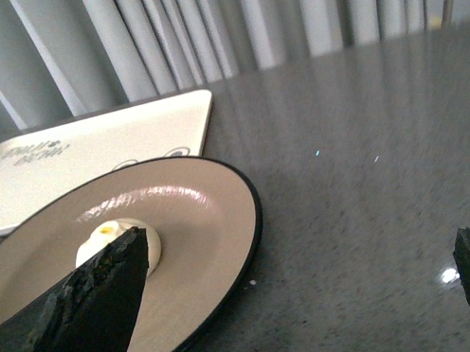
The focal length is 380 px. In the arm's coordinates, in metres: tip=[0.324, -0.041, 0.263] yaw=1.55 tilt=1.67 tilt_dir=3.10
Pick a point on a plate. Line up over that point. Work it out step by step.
Plate: at (200, 202)
Going straight down, the gripper lands: below the picture
Offset right in the picture ≈ -0.083 m
Offset up in the picture ≈ 0.199 m
Picture right, in the arm's axes = (cos(yaw), sin(yaw)) = (cos(1.55), sin(1.55)) = (0.021, 1.000)
Picture up, in the arm's axes = (-sin(yaw), cos(yaw)) = (-1.000, 0.021)
Move = offset right · picture right + offset up · picture up = -0.083 · (0.021, 1.000) + 0.199 · (-1.000, 0.021) = (-0.201, -0.079) m
Target = tip + move = (0.324, -0.041) + (-0.201, -0.079) = (0.123, -0.120) m
Length of the move = √((-0.201)² + (-0.079)²) = 0.216 m
Lined up before moving (within 0.02 m)? 0.216 ≥ 0.02, so no
